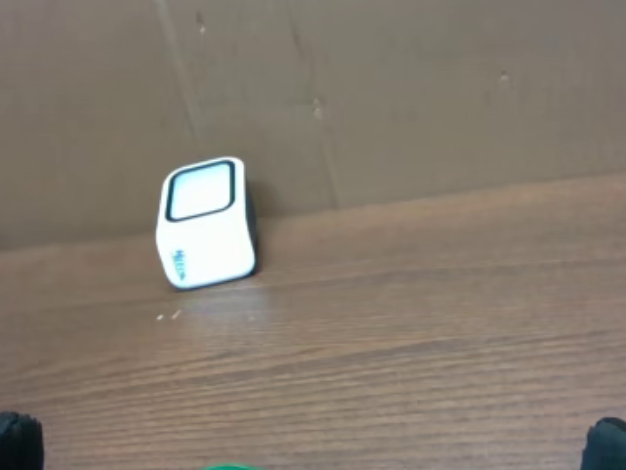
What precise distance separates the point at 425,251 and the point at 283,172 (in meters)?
0.209

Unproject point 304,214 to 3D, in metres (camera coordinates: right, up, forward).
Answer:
(-0.010, 0.023, 0.651)

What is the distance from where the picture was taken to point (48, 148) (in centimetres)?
71.1

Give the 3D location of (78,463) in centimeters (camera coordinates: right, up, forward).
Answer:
(-15.4, -15.0, 37.1)

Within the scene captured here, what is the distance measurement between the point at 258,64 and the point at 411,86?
16.0cm

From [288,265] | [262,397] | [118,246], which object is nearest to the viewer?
[262,397]

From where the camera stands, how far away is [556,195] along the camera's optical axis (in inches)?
21.47

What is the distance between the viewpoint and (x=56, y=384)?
460 millimetres

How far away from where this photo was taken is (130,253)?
0.674 m

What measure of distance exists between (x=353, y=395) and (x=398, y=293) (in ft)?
0.382

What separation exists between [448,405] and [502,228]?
0.731 feet

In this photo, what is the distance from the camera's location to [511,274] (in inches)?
17.51

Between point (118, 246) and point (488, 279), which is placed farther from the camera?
point (118, 246)

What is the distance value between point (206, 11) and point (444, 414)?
455 millimetres

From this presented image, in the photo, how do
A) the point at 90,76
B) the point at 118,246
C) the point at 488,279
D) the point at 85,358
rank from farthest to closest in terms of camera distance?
the point at 118,246 → the point at 90,76 → the point at 85,358 → the point at 488,279

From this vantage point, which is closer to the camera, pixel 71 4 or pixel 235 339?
pixel 235 339

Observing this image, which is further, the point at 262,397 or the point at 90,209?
the point at 90,209

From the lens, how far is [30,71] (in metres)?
0.665

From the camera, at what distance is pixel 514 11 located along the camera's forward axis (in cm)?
51.2

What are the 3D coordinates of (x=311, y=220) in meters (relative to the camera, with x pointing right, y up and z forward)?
(-0.002, 0.016, 0.631)

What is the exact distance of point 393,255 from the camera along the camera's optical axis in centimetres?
51.6

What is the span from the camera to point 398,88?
571 millimetres

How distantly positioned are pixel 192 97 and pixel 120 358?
0.300 metres
